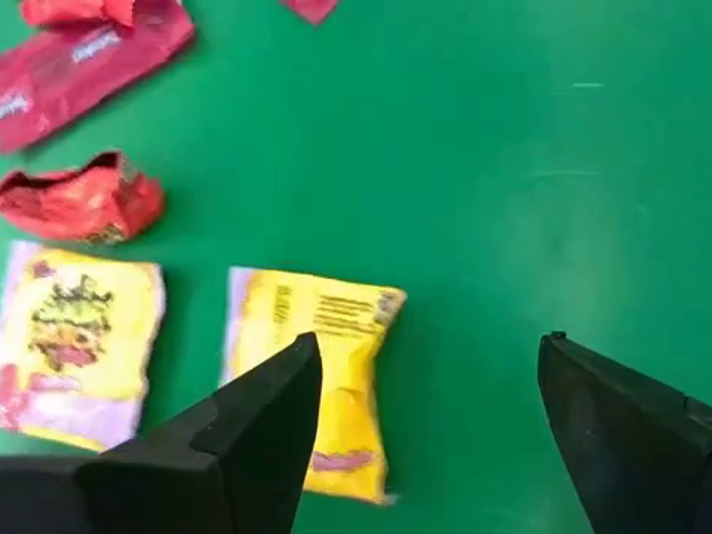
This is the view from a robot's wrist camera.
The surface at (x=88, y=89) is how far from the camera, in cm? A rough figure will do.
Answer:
24
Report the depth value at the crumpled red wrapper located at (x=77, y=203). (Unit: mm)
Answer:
214
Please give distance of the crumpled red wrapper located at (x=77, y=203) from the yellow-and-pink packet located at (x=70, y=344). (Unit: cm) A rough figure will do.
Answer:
6
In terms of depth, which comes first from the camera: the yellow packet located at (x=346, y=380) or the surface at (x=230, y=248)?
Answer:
yellow packet located at (x=346, y=380)
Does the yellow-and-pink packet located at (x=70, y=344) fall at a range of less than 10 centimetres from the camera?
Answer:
no
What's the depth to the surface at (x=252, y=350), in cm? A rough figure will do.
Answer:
19
